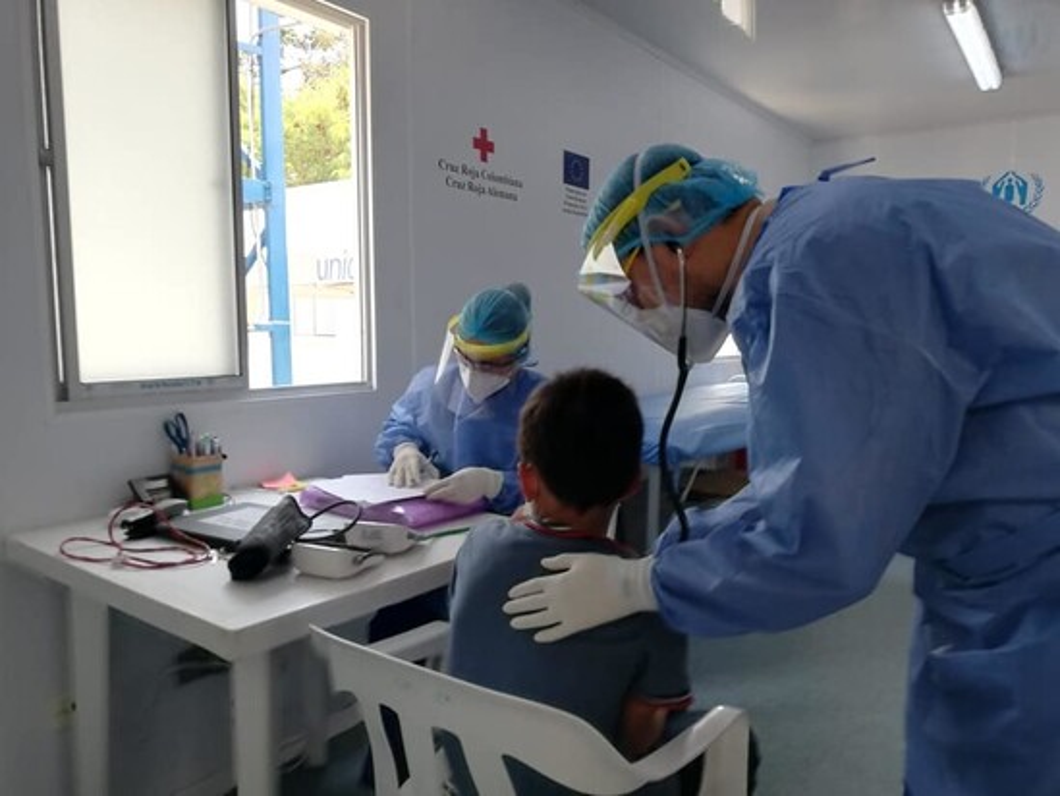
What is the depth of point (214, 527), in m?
1.44
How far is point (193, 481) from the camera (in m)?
1.65
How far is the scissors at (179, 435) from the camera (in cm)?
169.5
